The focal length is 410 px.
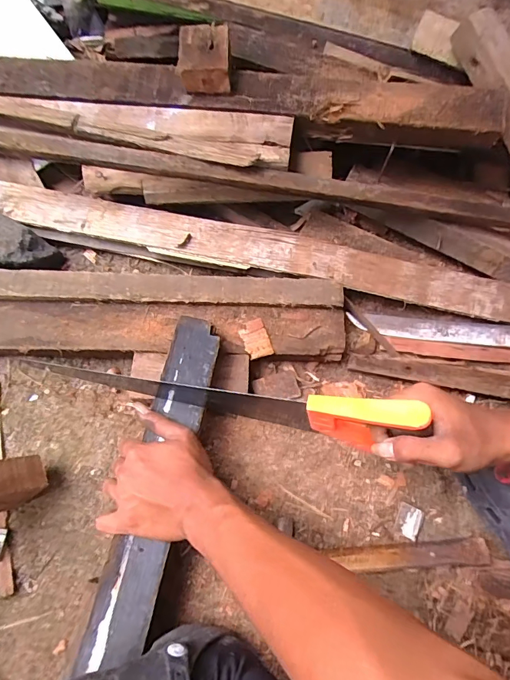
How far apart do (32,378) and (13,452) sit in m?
0.10

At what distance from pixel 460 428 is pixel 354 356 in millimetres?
229

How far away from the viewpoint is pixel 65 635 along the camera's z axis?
43.0 centimetres

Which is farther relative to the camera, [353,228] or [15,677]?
[353,228]

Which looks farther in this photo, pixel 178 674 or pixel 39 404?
pixel 39 404

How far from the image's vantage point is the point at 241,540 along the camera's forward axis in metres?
0.32

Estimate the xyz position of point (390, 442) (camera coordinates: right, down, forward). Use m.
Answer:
(0.116, 0.088, 0.355)

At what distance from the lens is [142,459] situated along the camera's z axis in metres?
0.40

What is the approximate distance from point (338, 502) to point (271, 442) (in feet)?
0.35

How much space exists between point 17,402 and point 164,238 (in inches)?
11.15

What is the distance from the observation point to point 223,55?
0.50 m

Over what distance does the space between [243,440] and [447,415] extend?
0.818 feet

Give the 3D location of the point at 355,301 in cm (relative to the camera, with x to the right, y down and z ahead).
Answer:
(14.7, -5.6, 60.3)

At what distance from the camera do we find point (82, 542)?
1.513 feet

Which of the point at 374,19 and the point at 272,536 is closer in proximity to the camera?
the point at 272,536

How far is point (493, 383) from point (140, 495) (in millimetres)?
463

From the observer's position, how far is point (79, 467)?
49.3cm

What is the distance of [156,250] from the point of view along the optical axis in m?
0.57

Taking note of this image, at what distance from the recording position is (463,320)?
1.915ft

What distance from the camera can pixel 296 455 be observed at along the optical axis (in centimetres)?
51.4

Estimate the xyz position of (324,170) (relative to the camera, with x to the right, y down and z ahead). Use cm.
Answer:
(9.6, -23.5, 57.1)

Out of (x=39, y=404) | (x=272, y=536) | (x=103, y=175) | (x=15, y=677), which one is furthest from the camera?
(x=103, y=175)

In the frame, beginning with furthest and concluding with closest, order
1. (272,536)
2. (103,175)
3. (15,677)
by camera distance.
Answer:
1. (103,175)
2. (15,677)
3. (272,536)
